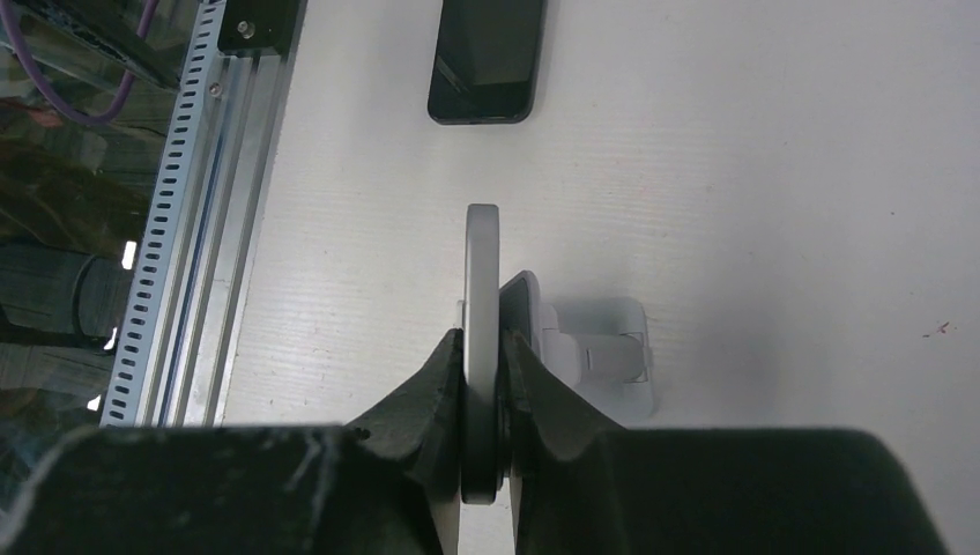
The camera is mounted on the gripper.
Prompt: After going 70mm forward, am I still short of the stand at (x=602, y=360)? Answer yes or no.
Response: No.

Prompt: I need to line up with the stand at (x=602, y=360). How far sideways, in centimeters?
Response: Right by 5cm.

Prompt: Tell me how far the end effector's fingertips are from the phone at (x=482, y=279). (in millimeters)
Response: 39mm.

